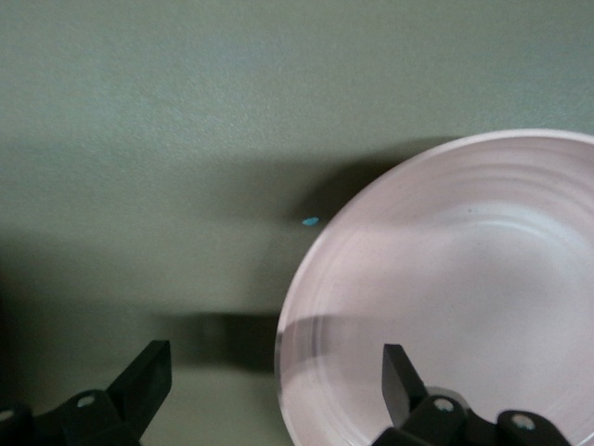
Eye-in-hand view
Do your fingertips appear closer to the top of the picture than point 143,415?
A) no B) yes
B
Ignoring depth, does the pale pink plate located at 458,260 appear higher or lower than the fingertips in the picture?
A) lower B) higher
B
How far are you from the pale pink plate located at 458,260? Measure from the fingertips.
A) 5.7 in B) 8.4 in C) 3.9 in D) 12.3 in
C
